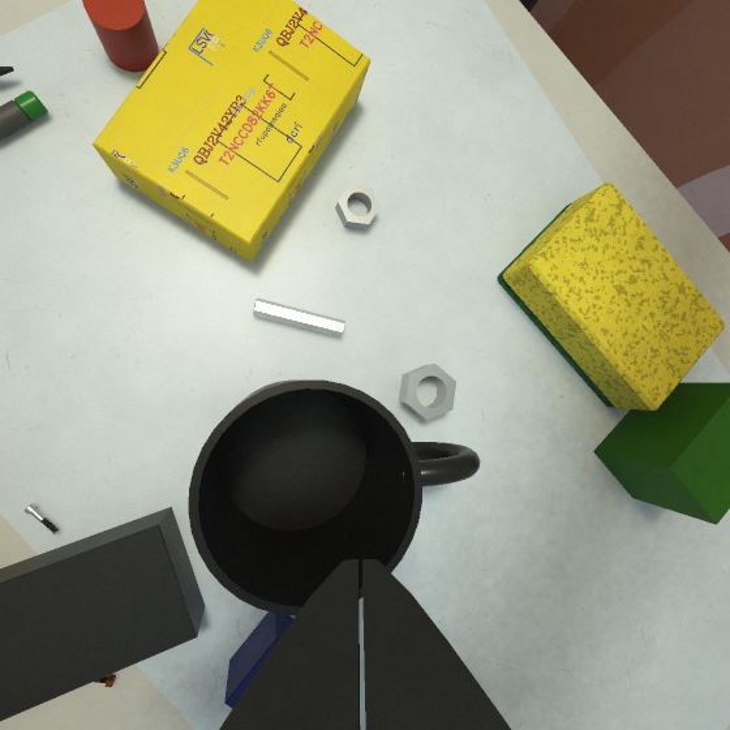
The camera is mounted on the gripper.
Q1. Is the mug on the gripper's line, within 1 cm?
A1. no

Q2. Relative move from jaws to the sponge seen at (613, 301)? Answer in centimeters. No need to be exact.
A2. 13 cm to the right / 8 cm up / 12 cm forward

Q3. In the image, to point at the driver bit, up or down for the end effector?
A3. up

Q4. How distant is the bolt seen at (41, 518) from the gripper fingertips? Answer in centimeters. No need to be exact.
A4. about 17 cm

Q5. Find the gripper displacement, left-right and up-down in the camera view, that aligns it with the block seen at (94, 609). Answer in centimeters. No need to be exact.
A5. 11 cm to the left / 5 cm down

Q6. For the next grasp on the driver bit, shift left or shift right?
A6. left

Q7. how far up or down should you move the gripper, in its own frame, to line up on the nut seen at (365, 198)? Answer in centimeters. No need to be exact.
A7. 13 cm up

